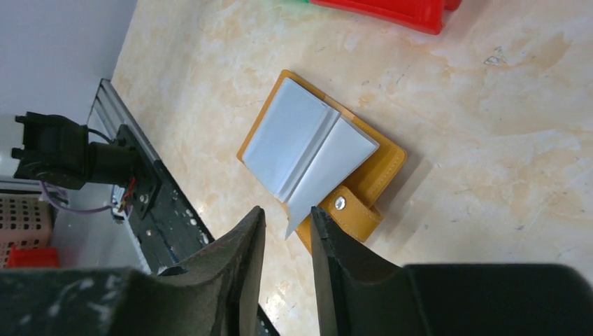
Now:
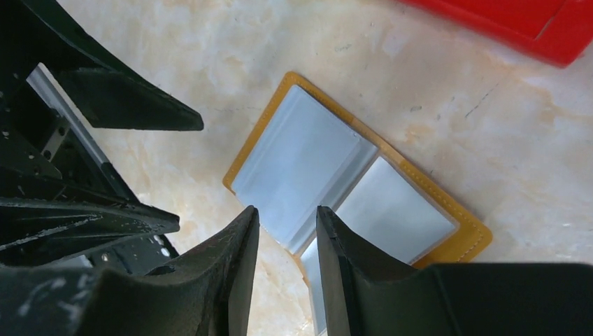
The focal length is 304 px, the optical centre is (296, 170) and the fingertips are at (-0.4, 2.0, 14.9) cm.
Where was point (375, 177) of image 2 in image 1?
[336, 132]
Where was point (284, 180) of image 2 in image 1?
[277, 146]
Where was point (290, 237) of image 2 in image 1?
[280, 188]
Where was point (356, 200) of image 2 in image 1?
[324, 151]
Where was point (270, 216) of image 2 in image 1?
[267, 174]
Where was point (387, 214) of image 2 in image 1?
[342, 155]
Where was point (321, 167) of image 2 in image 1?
[300, 132]
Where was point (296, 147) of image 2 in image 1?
[286, 121]
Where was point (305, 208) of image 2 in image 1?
[290, 165]
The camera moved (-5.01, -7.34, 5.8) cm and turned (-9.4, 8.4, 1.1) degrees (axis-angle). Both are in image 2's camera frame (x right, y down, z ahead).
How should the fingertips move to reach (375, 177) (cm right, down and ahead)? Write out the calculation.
Same point in image 1: (336, 132)
Lens distortion: small
With the camera's turn undone = (336, 132) rotated by (9.4, -8.4, -1.1) degrees = (290, 80)
Shift in y = 80 - 177 = -97 px
Pixels from centre = 80 - 170 = -90 px
Depth = (focal length * move down - pixels from centre * move ahead) / shift = (304 * (-7.34) - (-90) * 5.8) / (-97) = (-2231.36 - (-522)) / (-97) = -1709.36 / (-97) = 17.6 cm
Right of the camera = (x - centre x) * depth / focal length = (375 - 296) * 17.6 / 304 = 4.6 cm
Down from the camera = (y - centre y) * depth / focal length = (177 - 170) * 17.6 / 304 = 0.4 cm
Offset = (right, down, depth) - fingertips = (4.6, 0.4, 17.6) - (-0.4, 2.0, 14.9) = (5.0, -1.6, 2.7) cm
Would the fingertips close on that exact spot? no
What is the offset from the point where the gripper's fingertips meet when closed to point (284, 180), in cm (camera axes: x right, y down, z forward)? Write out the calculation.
Same point in image 1: (277, 146)
Lens distortion: small
With the camera's turn undone = (277, 146) rotated by (9.4, -8.4, -1.1) degrees = (229, 94)
Shift in y = 94 - 180 = -86 px
Pixels from centre = 94 - 170 = -76 px
Depth = (focal length * move down - pixels from centre * move ahead) / shift = (304 * (-7.34) - (-76) * 5.8) / (-86) = (-2231.36 - (-440.8)) / (-86) = -1790.56 / (-86) = 20.8 cm
Right of the camera = (x - centre x) * depth / focal length = (284 - 296) * 20.8 / 304 = -0.8 cm
Down from the camera = (y - centre y) * depth / focal length = (180 - 170) * 20.8 / 304 = 0.7 cm
Offset = (right, down, depth) - fingertips = (-0.8, 0.7, 20.8) - (-0.4, 2.0, 14.9) = (-0.4, -1.3, 5.9) cm
Would the fingertips close on that exact spot? no
